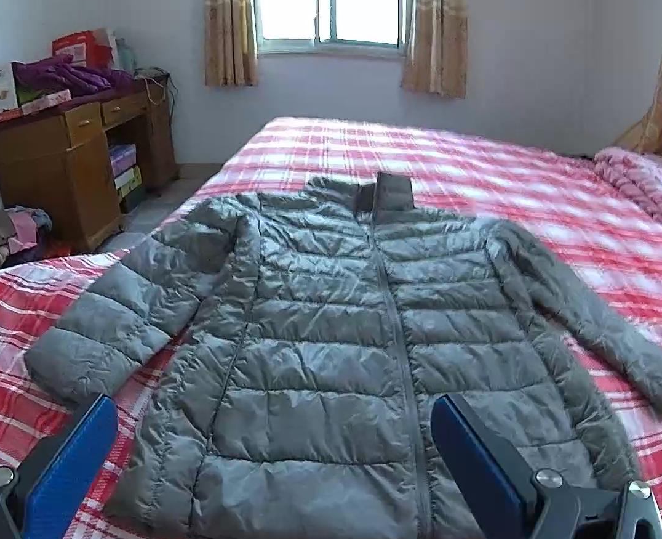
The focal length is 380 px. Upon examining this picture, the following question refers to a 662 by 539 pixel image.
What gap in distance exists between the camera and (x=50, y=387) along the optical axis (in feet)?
0.896

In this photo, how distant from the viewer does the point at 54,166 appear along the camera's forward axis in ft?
4.192

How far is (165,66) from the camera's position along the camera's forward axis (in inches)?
80.28

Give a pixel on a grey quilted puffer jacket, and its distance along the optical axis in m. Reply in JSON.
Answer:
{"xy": [331, 368], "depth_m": 0.356}

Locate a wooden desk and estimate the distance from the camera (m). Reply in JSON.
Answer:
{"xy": [72, 158], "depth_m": 1.292}

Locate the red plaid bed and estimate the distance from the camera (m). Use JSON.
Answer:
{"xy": [454, 152], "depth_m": 1.206}

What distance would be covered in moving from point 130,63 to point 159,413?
248.8 centimetres

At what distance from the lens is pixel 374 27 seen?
200.3 cm

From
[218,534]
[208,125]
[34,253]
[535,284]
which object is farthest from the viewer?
[208,125]

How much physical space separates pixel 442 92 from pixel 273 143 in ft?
4.443

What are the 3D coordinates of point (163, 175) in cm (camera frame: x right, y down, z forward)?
(-104.5, -60.9, 219.4)

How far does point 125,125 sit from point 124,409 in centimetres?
210.5

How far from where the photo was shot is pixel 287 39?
2065mm

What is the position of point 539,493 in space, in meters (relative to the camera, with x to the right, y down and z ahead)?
(0.048, 0.047, 0.064)

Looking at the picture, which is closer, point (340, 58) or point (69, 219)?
point (69, 219)

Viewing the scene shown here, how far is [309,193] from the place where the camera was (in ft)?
2.254

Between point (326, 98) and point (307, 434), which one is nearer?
point (307, 434)

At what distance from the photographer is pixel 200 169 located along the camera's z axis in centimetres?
242.7

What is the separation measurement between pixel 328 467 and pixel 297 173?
0.715 metres

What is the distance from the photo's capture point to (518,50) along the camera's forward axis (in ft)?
6.095
